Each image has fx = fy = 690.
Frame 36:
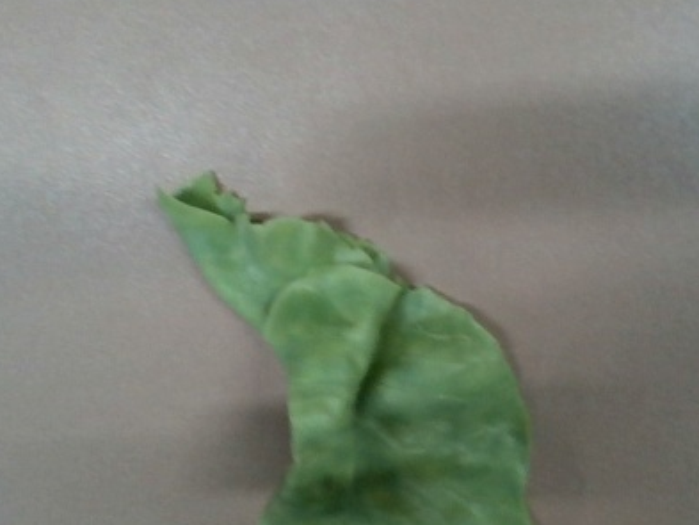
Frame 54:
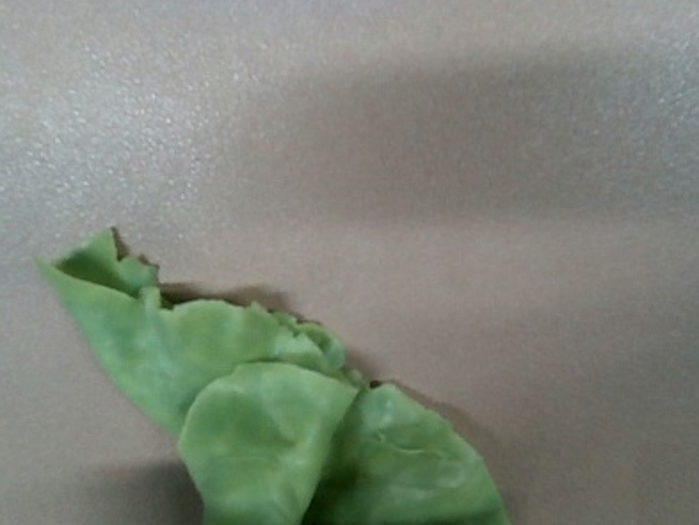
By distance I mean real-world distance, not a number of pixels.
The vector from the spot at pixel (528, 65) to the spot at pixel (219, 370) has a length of nine centimetres.
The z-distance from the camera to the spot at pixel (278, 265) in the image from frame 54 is fifteen centimetres.
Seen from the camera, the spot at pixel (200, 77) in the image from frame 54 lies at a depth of fourteen centimetres.
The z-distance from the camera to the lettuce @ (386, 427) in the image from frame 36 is nineteen centimetres.
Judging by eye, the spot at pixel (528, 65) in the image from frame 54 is fourteen centimetres from the camera.
